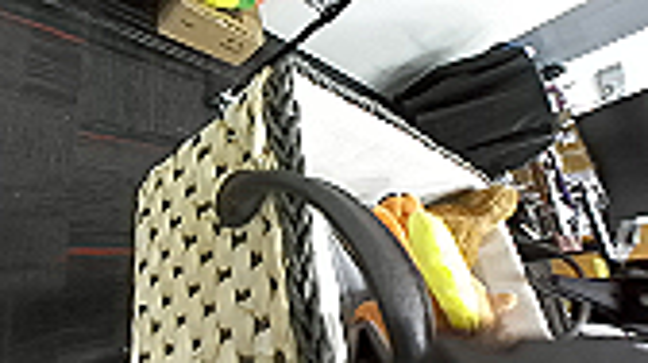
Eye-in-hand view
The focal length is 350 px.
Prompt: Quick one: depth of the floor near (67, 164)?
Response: Roughly 901 mm.

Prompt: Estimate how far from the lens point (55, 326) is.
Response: 785 mm, roughly.

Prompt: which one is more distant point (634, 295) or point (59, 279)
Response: I'd go with point (59, 279).

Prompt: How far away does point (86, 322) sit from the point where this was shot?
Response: Roughly 829 mm.

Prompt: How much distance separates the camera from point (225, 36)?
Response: That's 1037 mm.

